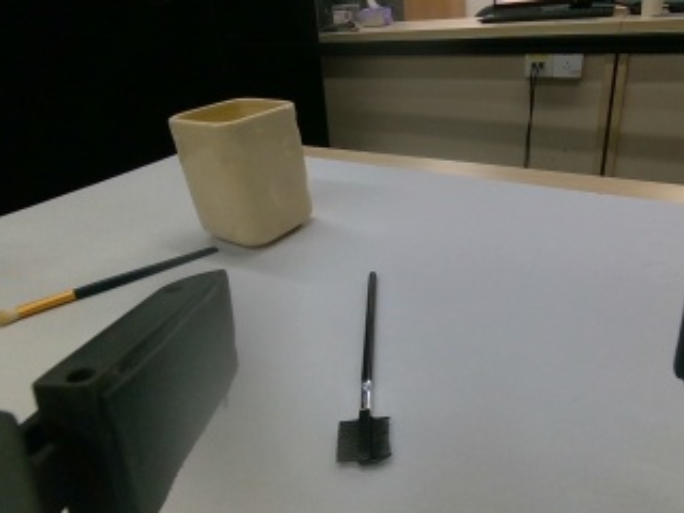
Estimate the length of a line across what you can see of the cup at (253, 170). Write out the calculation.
Actual span: about 9.8 cm
Opposite edges: (189, 186), (303, 158)
Span in the image = sqrt((303 - 189)^2 + (186 - 158)^2) = 117 px
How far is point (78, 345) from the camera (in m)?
0.303
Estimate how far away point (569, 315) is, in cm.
28.9
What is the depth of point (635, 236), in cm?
36.8
